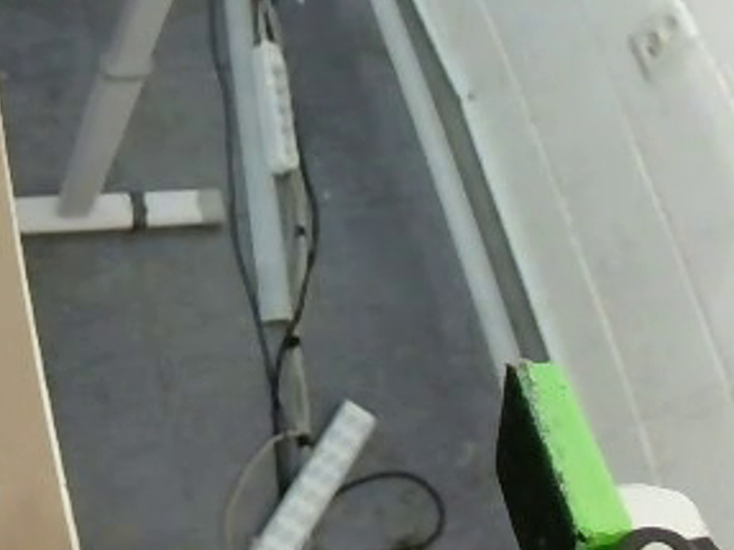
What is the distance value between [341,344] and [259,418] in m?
0.197

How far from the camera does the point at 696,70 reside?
126.3cm

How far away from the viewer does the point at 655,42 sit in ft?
4.333

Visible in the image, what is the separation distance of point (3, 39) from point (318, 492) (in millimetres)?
935

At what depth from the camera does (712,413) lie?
52.16 inches

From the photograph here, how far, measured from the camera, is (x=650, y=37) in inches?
52.38

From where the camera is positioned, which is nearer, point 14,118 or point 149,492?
point 149,492

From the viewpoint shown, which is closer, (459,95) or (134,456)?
(134,456)

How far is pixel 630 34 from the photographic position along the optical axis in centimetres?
136.6

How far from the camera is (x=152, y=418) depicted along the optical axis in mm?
1376

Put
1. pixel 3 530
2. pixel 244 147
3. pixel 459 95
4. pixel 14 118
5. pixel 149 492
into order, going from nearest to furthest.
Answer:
pixel 3 530 < pixel 149 492 < pixel 14 118 < pixel 244 147 < pixel 459 95

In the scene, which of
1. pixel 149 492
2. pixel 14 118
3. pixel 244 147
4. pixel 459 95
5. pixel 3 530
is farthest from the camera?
pixel 459 95

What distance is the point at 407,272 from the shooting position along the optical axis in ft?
5.432

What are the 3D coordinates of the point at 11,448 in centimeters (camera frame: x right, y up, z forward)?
(-17.2, -8.8, 42.8)

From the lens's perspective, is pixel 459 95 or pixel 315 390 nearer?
pixel 315 390

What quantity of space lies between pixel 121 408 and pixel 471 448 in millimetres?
594

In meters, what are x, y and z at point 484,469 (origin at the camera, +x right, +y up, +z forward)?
(0.204, -0.333, 1.566)

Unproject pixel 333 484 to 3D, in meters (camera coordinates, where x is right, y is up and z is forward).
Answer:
(-0.048, -0.326, 1.422)

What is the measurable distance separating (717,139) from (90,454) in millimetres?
1014

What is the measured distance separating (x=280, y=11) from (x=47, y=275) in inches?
28.52

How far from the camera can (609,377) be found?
152.2cm

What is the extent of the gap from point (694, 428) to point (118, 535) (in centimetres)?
87.4

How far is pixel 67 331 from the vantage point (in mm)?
1373
